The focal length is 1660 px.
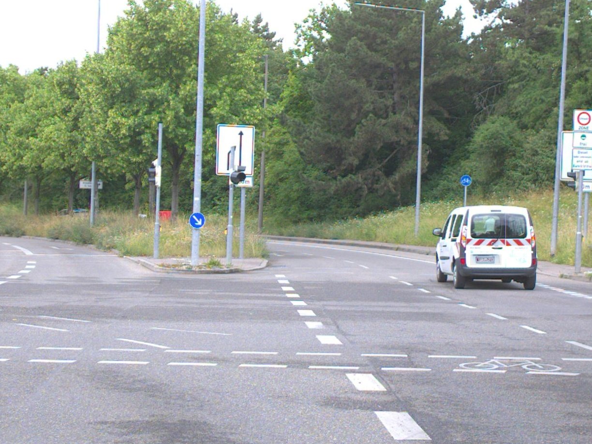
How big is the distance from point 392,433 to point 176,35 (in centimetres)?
5201

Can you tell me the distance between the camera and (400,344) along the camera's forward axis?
19.5 meters

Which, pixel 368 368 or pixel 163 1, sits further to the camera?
pixel 163 1

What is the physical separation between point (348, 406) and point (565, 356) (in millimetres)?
5902

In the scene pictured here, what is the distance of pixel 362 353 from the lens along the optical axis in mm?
18165

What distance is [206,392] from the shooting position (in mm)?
13700

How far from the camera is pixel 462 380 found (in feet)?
49.6

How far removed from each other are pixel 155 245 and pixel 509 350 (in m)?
36.4

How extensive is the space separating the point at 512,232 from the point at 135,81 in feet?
93.8

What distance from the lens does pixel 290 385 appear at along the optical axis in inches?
567

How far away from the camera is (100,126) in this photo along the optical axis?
71.0m

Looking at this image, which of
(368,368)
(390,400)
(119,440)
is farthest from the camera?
(368,368)

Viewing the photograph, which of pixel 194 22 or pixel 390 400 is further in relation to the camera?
pixel 194 22

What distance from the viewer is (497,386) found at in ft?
48.1

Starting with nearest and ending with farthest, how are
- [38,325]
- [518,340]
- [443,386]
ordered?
[443,386], [518,340], [38,325]

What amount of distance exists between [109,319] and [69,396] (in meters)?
10.3

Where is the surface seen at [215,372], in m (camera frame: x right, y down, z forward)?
(-0.76, 1.41, 15.65)

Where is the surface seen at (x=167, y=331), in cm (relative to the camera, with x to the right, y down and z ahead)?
(-167, 140, 2137)

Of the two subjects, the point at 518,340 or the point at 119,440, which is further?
the point at 518,340

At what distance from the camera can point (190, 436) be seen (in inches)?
437

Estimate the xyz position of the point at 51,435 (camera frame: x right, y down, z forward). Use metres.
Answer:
(-1.63, 1.41, 11.01)

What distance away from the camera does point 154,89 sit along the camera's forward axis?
61.5 m

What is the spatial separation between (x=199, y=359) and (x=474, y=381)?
3132 millimetres
